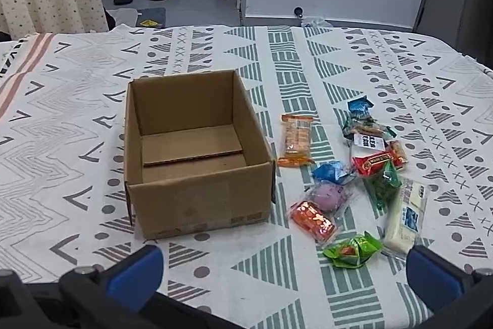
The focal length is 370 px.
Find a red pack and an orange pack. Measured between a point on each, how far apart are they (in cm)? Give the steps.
Red pack: at (313, 220), depth: about 43.9 cm
Orange pack: at (294, 140), depth: about 53.9 cm
Gap in the image plane: about 10.2 cm
Depth gap = 53.9 - 43.9 = 10.0 cm
Straight-line distance = sqrt(gap in the image plane^2 + depth gap^2) = sqrt(10.2^2 + 10.0^2) = 14.3 cm
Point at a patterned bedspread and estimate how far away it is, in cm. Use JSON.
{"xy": [38, 175], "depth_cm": 46.0}
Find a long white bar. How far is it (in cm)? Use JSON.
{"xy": [406, 220], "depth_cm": 44.0}
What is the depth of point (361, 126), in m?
0.571
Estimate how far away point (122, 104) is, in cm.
59.6
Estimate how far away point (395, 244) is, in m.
0.421
